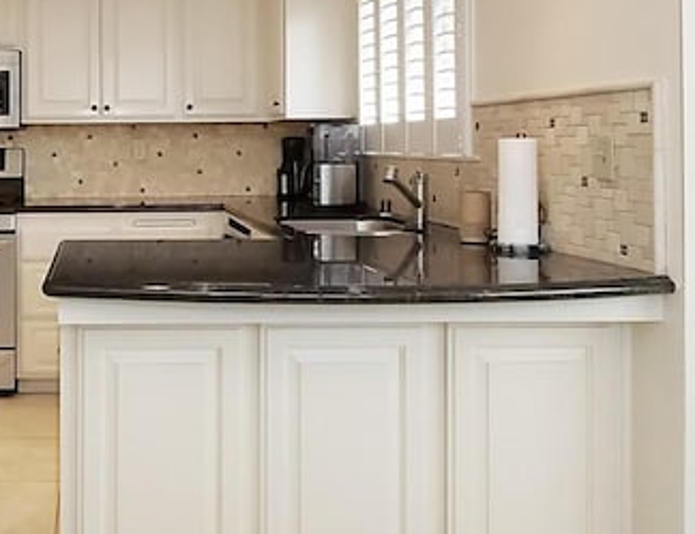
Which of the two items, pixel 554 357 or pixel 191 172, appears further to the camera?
pixel 191 172

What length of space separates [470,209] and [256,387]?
127 centimetres

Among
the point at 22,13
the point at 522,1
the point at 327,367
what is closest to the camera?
the point at 327,367

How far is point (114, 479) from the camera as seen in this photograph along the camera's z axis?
2.30 metres

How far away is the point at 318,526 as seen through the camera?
7.71ft

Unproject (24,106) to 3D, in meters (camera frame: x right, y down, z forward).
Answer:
(-1.68, -0.84, 5.39)

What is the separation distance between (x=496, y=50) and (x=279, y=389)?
1.47 meters

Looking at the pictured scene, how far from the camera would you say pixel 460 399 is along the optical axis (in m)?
2.36

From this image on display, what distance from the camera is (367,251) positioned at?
10.2ft

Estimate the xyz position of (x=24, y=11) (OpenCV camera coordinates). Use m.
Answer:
(-1.67, -1.32, 5.34)

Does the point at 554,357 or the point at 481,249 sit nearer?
the point at 554,357

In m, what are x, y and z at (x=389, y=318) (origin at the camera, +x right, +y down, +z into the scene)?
(0.09, 0.11, 2.33)

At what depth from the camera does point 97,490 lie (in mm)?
2292

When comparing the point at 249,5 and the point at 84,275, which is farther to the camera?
the point at 249,5

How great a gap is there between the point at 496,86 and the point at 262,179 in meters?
2.84

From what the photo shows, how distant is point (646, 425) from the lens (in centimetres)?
237

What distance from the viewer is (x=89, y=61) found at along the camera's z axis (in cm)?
542

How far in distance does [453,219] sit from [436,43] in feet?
2.07

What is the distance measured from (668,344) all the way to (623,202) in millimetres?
394

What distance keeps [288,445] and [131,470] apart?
349 mm

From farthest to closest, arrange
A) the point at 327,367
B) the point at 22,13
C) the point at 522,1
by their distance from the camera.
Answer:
the point at 22,13, the point at 522,1, the point at 327,367

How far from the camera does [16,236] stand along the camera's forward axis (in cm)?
513

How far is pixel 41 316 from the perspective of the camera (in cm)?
520
